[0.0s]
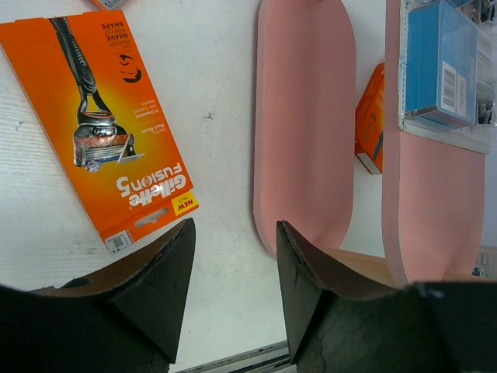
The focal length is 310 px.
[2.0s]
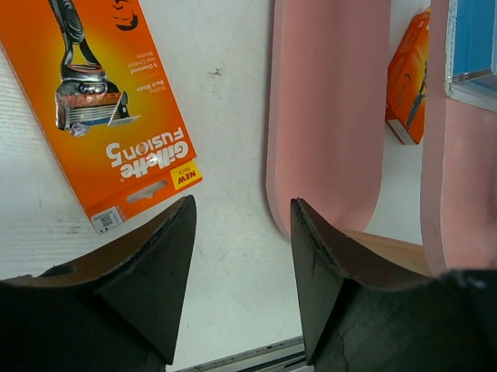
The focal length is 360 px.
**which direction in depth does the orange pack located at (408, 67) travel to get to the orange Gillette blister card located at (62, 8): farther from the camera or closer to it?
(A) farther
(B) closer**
(B)

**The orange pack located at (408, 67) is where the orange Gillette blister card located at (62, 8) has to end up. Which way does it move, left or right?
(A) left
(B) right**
(B)

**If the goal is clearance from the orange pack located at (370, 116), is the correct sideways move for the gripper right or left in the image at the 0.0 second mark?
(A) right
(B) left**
(B)

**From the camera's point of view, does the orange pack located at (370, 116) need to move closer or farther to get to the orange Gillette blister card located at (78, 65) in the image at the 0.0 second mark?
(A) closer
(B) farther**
(A)

